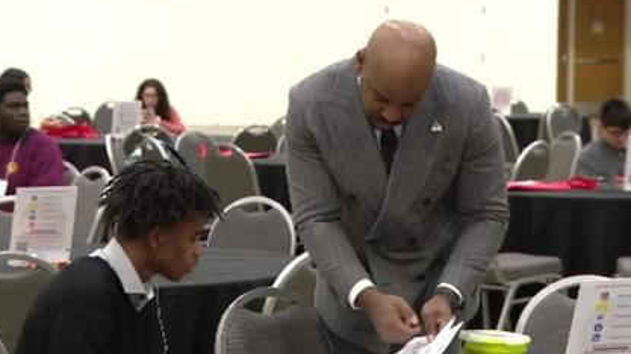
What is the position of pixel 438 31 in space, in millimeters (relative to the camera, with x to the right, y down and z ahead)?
(1436, -1711, 21283)

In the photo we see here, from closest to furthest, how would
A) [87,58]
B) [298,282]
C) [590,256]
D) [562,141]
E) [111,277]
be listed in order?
1. [111,277]
2. [298,282]
3. [590,256]
4. [562,141]
5. [87,58]

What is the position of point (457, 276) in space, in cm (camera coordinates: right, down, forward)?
(30, 21, 382)

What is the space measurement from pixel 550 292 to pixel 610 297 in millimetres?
929

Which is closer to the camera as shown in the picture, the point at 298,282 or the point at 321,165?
the point at 321,165

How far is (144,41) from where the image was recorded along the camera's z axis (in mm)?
19877

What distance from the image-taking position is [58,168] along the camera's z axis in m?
7.88

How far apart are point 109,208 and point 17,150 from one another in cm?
436

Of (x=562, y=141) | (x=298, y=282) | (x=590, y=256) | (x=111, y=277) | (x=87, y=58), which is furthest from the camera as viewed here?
(x=87, y=58)

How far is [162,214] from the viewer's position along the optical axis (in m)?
3.52

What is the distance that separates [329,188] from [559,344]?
2.50ft

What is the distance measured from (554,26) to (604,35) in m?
2.32

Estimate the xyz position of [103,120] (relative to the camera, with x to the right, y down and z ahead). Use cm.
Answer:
(-181, -48, 1546)

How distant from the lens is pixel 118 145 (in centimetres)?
1151

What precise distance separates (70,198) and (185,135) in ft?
17.3

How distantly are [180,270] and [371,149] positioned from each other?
529mm

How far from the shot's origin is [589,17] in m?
23.9

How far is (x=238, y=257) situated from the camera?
6072 millimetres

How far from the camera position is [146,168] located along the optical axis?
142 inches

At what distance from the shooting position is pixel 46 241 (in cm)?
563

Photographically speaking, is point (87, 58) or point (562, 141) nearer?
point (562, 141)

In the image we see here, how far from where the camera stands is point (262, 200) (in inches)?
266

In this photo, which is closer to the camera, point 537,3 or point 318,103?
point 318,103
